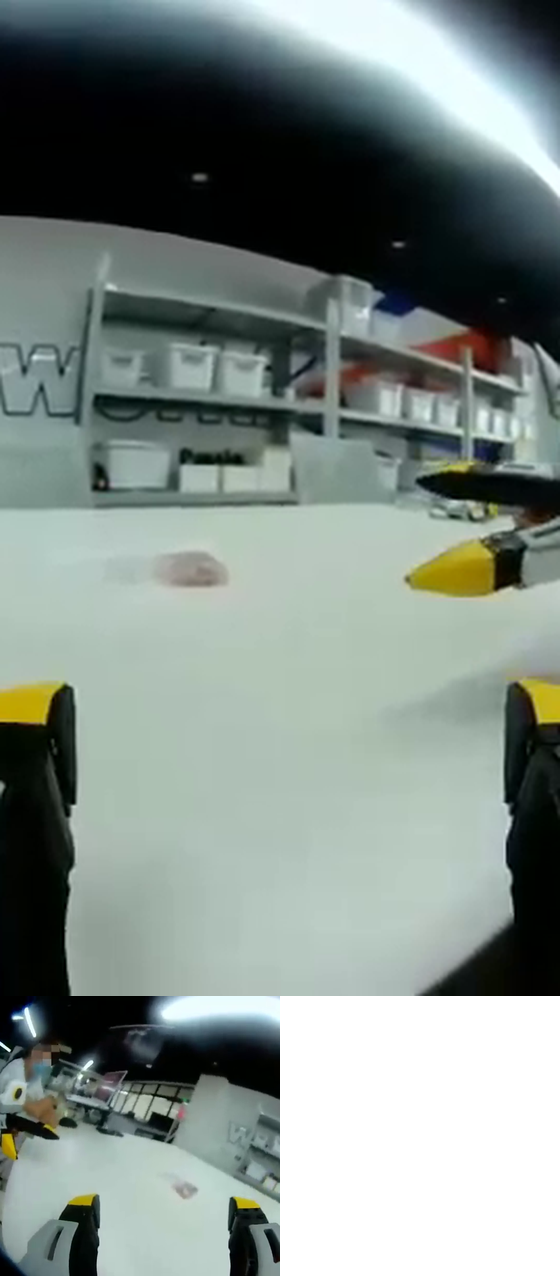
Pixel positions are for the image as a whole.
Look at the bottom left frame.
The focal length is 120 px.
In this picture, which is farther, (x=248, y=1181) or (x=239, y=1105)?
(x=239, y=1105)

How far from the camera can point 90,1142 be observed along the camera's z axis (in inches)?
17.71

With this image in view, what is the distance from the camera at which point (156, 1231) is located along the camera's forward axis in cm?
16.1

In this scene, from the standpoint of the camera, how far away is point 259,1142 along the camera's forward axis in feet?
4.393

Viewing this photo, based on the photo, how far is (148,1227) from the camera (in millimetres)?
168

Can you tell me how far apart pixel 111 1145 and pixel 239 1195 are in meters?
0.671

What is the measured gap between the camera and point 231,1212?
0.218 feet

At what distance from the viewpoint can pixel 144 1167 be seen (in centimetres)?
43.0

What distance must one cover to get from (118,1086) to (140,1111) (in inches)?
179.33

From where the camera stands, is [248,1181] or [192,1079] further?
[192,1079]

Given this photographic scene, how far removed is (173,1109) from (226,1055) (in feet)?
8.459

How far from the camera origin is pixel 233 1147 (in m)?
2.032

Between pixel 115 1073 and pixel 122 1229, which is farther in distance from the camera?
pixel 115 1073

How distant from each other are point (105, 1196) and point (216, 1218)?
28.0 cm

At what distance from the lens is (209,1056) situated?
81.47 inches

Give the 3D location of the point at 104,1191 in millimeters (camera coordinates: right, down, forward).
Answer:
(-76, 109, 226)

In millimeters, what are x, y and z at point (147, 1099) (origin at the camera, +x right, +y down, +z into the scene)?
(275, -1519, 5019)
